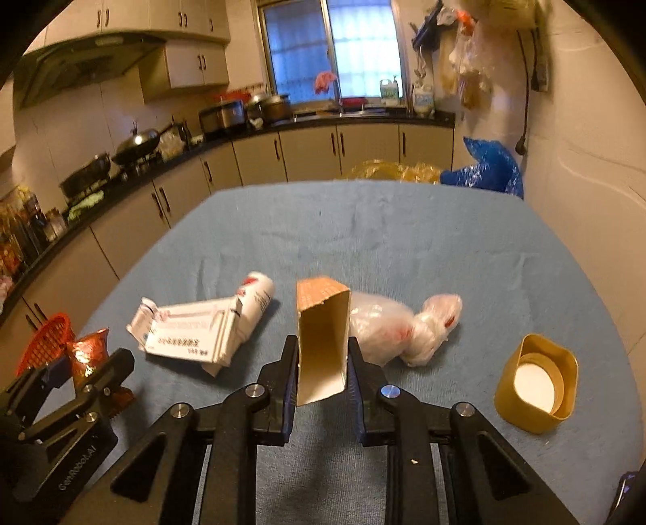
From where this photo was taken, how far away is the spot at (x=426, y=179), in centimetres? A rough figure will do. 73 cm
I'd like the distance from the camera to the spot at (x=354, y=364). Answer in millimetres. 96 mm
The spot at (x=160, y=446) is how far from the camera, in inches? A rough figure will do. 2 in
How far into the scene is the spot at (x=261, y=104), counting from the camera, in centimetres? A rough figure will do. 153 cm
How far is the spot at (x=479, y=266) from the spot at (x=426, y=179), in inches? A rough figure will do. 24 in
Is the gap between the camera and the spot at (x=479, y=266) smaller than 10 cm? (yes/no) No
